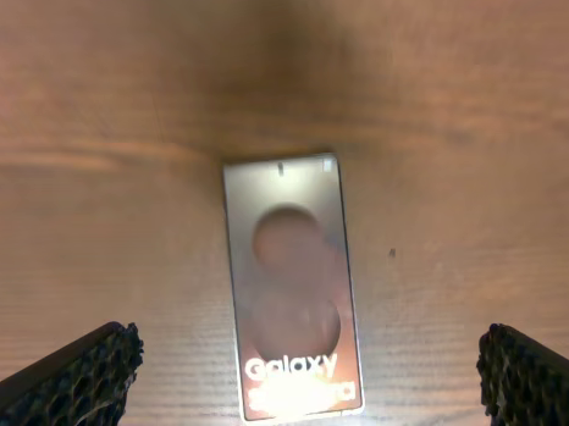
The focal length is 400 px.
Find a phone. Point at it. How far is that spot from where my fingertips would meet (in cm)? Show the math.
Where the fingertips would meet: at (307, 347), depth ~ 9.5 cm
Phone: at (298, 347), depth ~ 25.2 cm
Forward = object depth - fingertip depth = 25.2 - 9.5 = 15.7 cm
Right of the fingertips ~ -0.7 cm
Down from the fingertips ~ 5.6 cm
Total distance = sqrt(forward**2 + right**2 + down**2) = sqrt(15.7**2 + (-0.7)**2 + 5.6**2) = 16.7 cm
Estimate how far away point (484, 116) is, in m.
0.28
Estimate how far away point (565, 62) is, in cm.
28.6
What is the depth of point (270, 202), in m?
0.25
